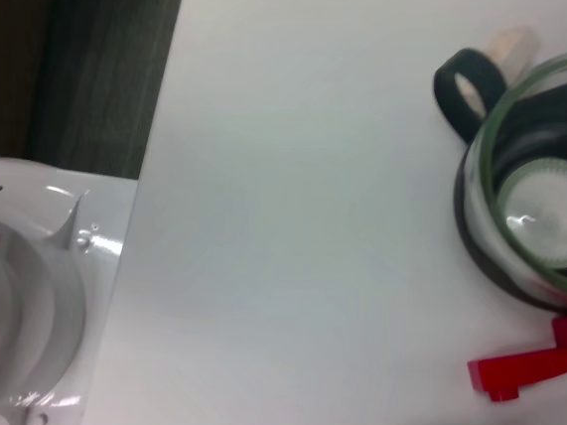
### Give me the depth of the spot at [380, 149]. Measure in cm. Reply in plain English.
About 23 cm.

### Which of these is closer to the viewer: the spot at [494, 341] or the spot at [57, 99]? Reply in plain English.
Going with the spot at [494, 341].

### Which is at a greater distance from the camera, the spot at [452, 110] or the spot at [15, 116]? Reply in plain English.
The spot at [15, 116] sits farther back.

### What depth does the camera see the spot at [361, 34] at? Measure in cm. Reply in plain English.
The spot at [361, 34] sits about 24 cm away.

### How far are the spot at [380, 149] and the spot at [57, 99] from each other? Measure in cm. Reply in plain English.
The distance is about 107 cm.

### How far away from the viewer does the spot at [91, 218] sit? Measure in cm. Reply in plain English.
Approximately 76 cm.

